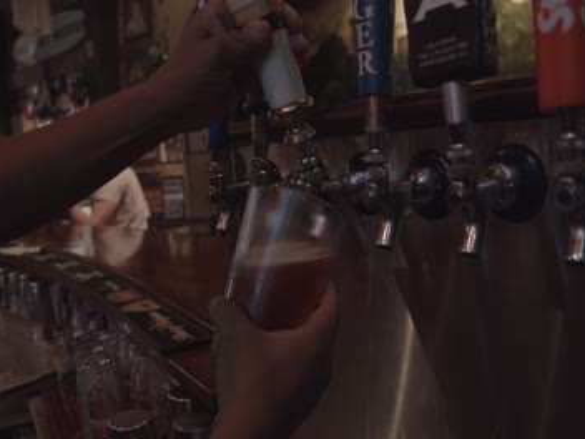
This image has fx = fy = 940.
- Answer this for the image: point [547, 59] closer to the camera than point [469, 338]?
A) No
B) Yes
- B
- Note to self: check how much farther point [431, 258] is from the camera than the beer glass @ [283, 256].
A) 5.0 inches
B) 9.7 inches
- B
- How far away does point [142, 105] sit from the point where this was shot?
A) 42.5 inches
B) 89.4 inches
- A
